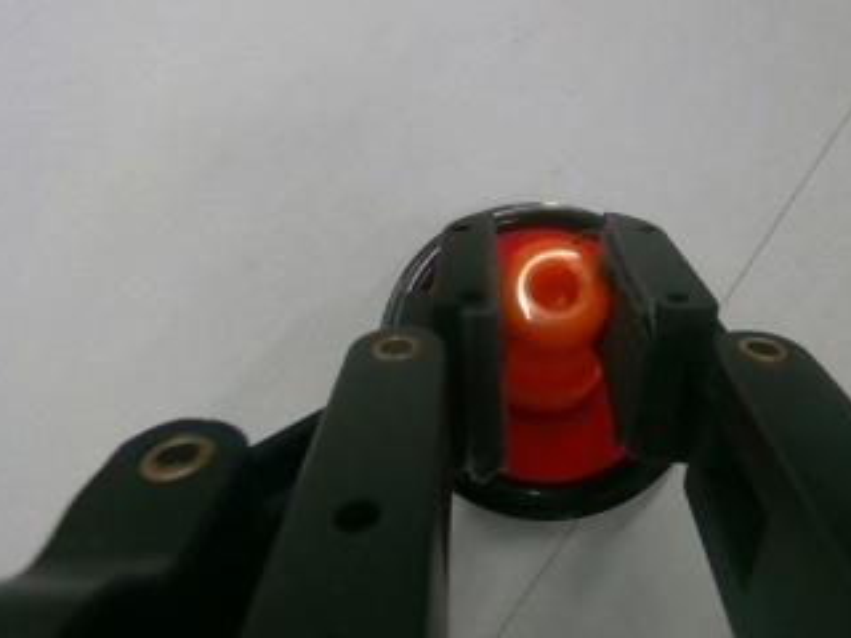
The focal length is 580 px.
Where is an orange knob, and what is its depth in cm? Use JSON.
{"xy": [551, 285], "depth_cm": 10.4}
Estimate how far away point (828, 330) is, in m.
0.139
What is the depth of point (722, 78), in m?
0.163
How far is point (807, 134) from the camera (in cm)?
15.8
